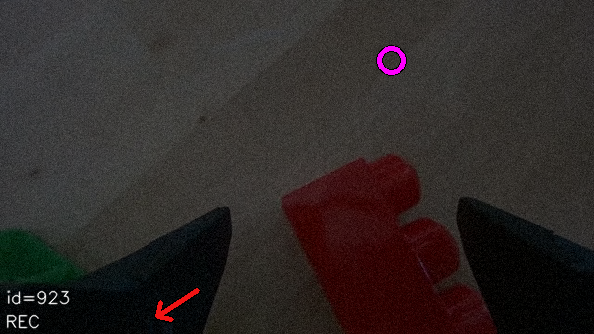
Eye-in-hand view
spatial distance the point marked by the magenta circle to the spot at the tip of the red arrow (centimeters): 15
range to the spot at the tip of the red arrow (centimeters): 6
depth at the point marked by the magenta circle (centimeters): 16
